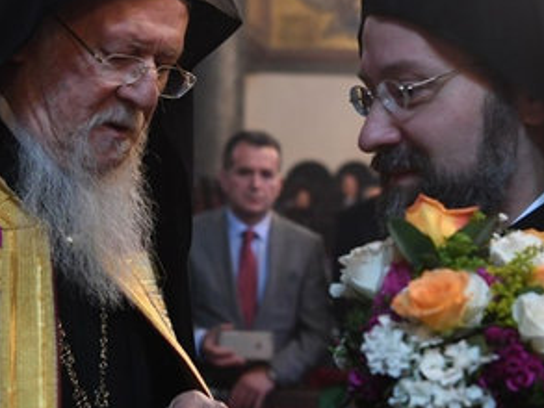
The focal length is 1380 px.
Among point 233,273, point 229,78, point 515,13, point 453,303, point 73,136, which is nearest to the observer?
point 453,303

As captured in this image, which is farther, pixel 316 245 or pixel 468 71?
pixel 316 245

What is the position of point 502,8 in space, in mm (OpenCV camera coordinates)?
(362, -308, 2177)

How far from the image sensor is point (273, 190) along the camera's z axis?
6743 mm

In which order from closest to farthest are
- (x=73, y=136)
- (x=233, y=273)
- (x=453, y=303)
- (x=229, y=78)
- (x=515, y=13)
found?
(x=453, y=303) < (x=515, y=13) < (x=73, y=136) < (x=233, y=273) < (x=229, y=78)

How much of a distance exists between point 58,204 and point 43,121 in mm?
190

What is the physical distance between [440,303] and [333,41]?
1851 cm

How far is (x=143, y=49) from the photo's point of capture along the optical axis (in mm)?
2611

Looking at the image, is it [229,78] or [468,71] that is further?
[229,78]

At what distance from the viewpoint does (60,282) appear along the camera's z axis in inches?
101

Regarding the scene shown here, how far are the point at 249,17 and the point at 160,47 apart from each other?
1605 cm

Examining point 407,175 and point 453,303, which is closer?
point 453,303

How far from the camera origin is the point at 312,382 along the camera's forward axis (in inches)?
250

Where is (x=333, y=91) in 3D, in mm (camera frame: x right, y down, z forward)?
(882, -1616, 19911)

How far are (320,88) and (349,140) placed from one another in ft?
2.89

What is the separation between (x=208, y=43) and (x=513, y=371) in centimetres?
151

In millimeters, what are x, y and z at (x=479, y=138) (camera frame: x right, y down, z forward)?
(336, -106, 2233)

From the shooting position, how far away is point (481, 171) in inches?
87.5

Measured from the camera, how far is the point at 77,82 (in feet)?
8.43

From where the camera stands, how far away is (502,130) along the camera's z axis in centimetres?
223

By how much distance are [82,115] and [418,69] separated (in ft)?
2.20

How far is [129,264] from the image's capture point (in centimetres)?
268

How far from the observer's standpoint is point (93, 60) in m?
2.57
